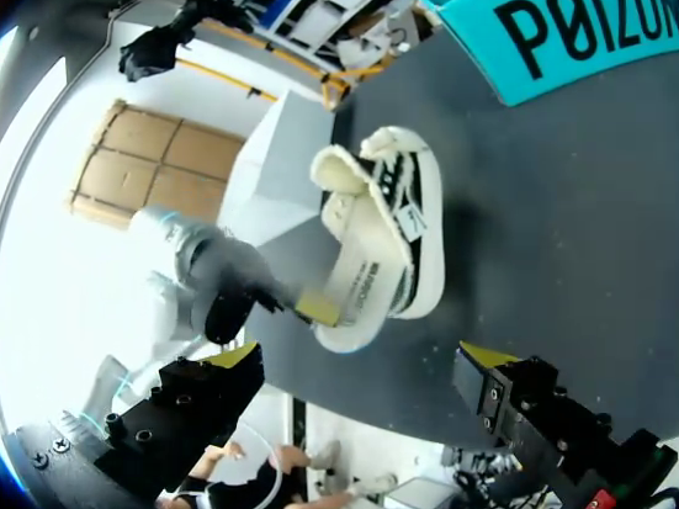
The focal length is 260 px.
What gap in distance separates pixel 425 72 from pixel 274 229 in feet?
1.596

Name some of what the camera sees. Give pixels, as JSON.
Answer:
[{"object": "shoe", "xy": [383, 229]}]

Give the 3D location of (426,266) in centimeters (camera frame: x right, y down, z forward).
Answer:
(8.8, 1.2, 25.4)

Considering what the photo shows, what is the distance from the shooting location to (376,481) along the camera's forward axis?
3.231 ft

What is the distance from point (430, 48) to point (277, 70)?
192.3 centimetres

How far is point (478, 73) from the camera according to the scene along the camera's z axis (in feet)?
0.896

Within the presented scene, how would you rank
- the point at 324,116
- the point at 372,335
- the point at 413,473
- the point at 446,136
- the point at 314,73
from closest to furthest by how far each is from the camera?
1. the point at 372,335
2. the point at 446,136
3. the point at 324,116
4. the point at 413,473
5. the point at 314,73

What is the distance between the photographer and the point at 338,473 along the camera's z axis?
1.238 metres

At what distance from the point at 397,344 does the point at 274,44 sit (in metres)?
2.405

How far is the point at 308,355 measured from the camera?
1.444 ft

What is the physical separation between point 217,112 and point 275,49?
666 millimetres

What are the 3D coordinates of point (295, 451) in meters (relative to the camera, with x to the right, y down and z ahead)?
(-0.284, 1.140, 1.187)

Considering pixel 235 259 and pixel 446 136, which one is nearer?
pixel 235 259

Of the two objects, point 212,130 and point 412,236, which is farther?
point 212,130

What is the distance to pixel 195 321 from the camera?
24.0cm

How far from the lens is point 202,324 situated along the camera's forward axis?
0.234 m

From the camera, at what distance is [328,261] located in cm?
45.5

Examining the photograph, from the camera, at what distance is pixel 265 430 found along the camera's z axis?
143.2 cm
